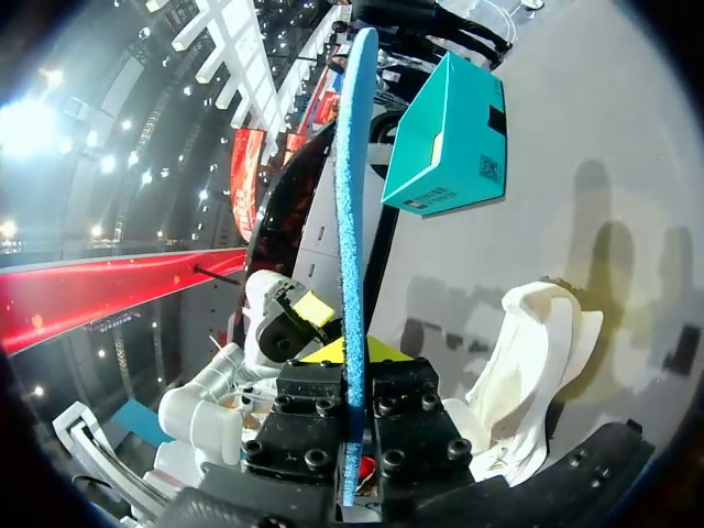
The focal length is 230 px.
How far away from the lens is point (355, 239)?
0.077m

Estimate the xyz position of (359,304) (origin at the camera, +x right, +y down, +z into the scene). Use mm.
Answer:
(2, 17, 78)

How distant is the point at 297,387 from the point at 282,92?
29.032ft

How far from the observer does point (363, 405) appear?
7.4 centimetres

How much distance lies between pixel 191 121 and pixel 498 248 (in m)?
6.905

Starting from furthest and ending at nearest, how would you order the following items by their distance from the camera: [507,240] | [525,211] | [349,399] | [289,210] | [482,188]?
[289,210] > [482,188] > [507,240] > [525,211] > [349,399]

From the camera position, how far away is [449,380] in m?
0.362

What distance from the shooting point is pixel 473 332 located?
0.345 m

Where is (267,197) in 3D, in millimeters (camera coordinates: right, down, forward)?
(-1011, -661, 2535)

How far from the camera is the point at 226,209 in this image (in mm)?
6405

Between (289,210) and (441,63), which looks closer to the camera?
(441,63)

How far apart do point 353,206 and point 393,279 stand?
78.5 cm

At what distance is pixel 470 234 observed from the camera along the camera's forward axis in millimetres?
430

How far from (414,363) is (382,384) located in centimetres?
1.7

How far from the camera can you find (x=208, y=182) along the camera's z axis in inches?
224.67

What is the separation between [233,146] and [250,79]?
240.6cm

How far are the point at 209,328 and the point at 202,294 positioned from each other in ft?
3.420

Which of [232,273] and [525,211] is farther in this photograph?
[232,273]

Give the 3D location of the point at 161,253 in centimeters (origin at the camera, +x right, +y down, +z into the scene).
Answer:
(-497.8, -1.4, 448.4)

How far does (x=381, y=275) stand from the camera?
8.880 ft

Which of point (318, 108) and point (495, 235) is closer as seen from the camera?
point (495, 235)

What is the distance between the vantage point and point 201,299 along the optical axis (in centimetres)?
575.2

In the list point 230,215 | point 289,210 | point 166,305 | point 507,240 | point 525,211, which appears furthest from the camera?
point 230,215
